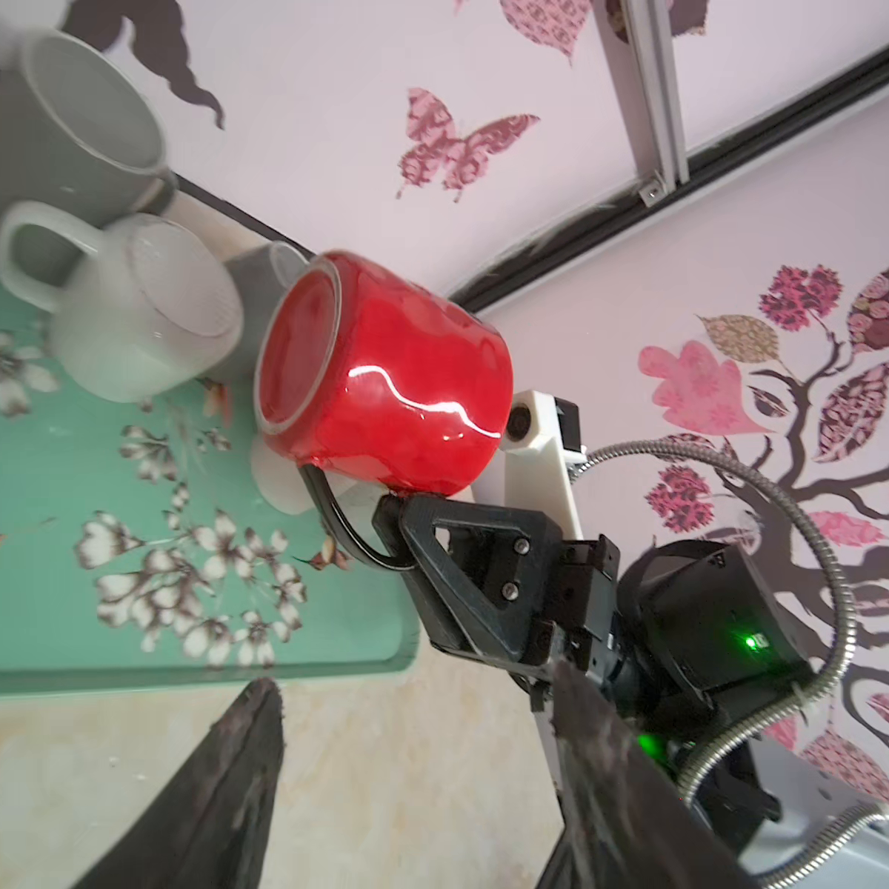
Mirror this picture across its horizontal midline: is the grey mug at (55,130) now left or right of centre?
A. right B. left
B.
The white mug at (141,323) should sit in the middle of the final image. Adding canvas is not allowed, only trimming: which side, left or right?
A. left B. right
B.
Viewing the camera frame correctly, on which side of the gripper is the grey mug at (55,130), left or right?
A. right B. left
B.
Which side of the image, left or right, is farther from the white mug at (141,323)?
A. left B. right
B.
